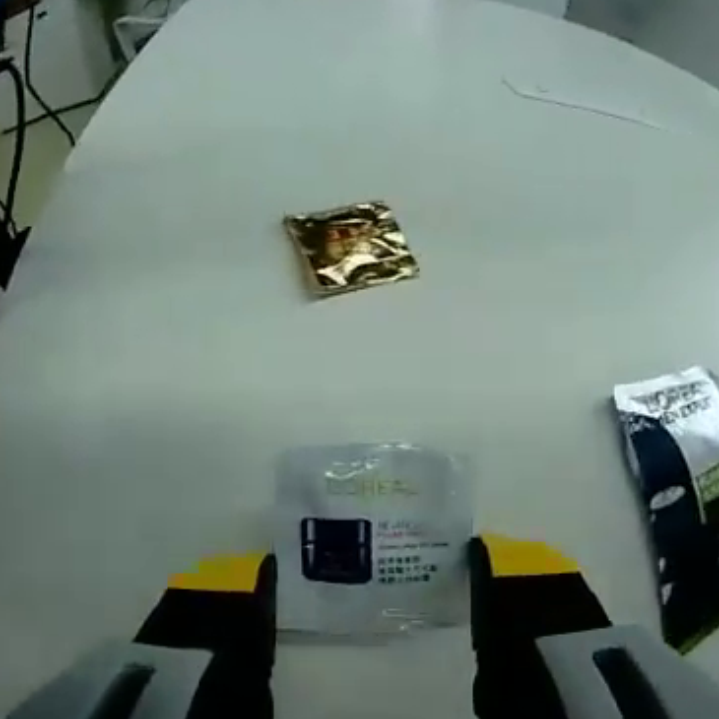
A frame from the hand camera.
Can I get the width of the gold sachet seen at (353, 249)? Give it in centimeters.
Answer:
5.9 centimeters
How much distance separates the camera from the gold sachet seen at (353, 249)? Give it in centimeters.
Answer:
22.7 centimeters
